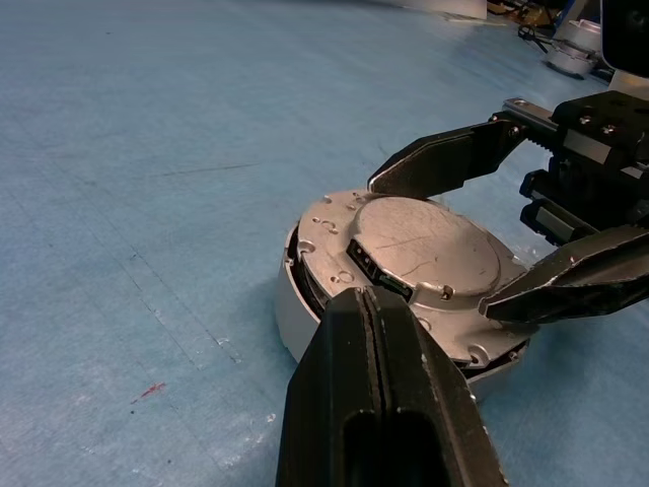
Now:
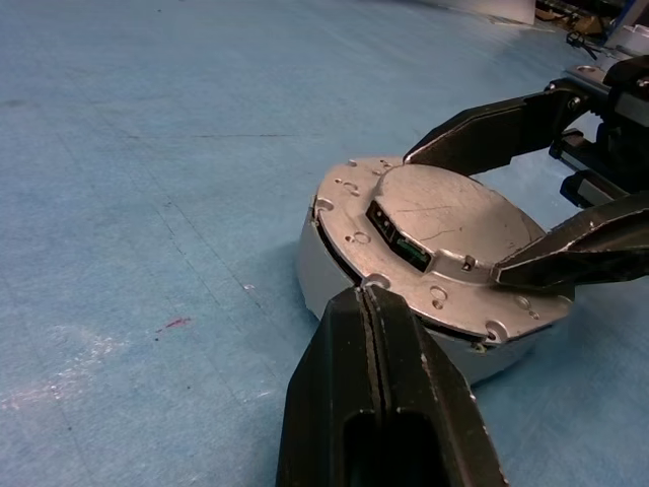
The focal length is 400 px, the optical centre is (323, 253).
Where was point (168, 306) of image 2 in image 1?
[142, 373]
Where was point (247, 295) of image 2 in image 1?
[222, 350]
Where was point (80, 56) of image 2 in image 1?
[25, 93]
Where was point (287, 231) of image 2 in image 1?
[258, 274]
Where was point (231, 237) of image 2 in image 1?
[201, 287]
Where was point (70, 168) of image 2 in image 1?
[24, 227]
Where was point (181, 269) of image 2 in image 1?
[151, 329]
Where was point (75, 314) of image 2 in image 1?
[43, 395]
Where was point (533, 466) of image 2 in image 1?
out of view
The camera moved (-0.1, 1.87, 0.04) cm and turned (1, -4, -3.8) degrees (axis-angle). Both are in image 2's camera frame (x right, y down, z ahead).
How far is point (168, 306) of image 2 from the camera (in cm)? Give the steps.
Match in image 1: (142, 373)
Lens distortion: small
Without the rotation = (142, 373) rotated by (-1, 4, 3.8) degrees = (166, 366)
Disparity in y = 366 − 306 = 60 px
Pixels from centre = 366 − 253 = 113 px
Depth = (focal length × move down − pixels from centre × move ahead) / disparity = (400 × 1.87 − 113 × 0.04) / 60 = (748 − 4.52) / 60 = 743.48 / 60 = 12.4 cm
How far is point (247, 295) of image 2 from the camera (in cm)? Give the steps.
Match in image 1: (222, 350)
Lens distortion: small
Without the rotation = (222, 350) rotated by (-1, 4, 3.8) degrees = (245, 350)
Disparity in y = 350 − 295 = 55 px
Pixels from centre = 350 − 253 = 97 px
Depth = (focal length × move down − pixels from centre × move ahead) / disparity = (400 × 1.87 − 97 × 0.04) / 55 = (748 − 3.88) / 55 = 744.12 / 55 = 13.5 cm
